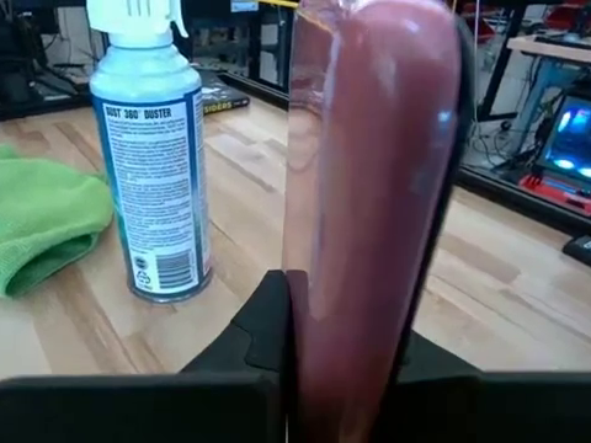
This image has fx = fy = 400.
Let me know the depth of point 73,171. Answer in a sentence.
It's roughly 39.0 centimetres from the lens.
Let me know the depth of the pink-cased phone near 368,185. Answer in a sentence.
It's roughly 5.0 centimetres from the lens.
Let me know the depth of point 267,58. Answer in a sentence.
It's roughly 344.6 centimetres from the lens.
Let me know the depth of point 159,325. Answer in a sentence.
It's roughly 27.9 centimetres from the lens.
